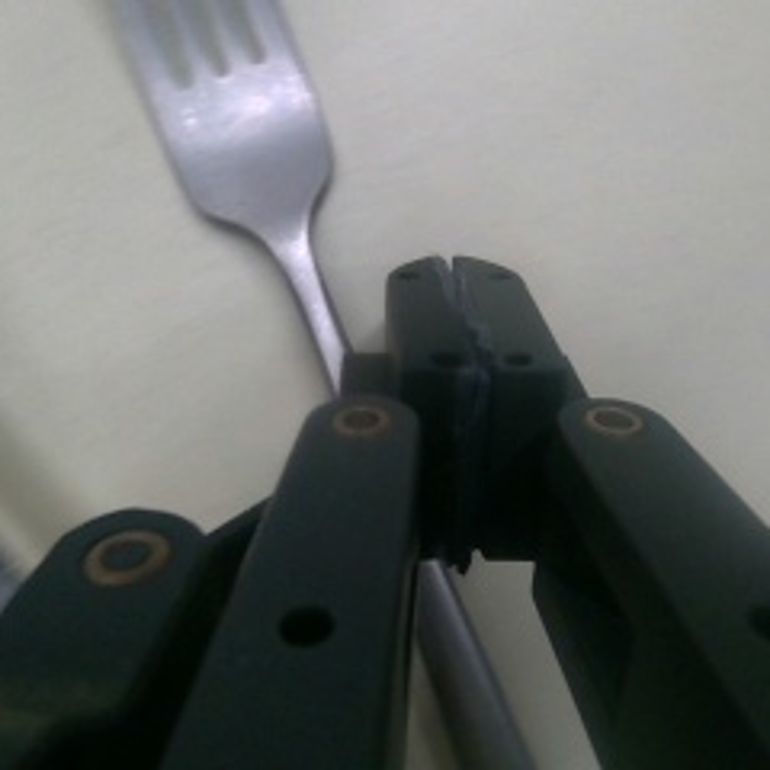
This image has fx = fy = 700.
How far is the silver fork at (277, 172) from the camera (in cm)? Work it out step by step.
True size ≈ 2.3 cm
Opposite edges: (197, 205), (331, 151)
Size in pixels = √((331 − 197)² + (205 − 151)²) = 144 px
Distance from the camera = focal length × true size / size in pixels = 700 × 2.3 / 144 = 11.2 cm
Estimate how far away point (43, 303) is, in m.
0.105
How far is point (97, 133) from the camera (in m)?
0.106
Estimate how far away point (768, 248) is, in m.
0.119
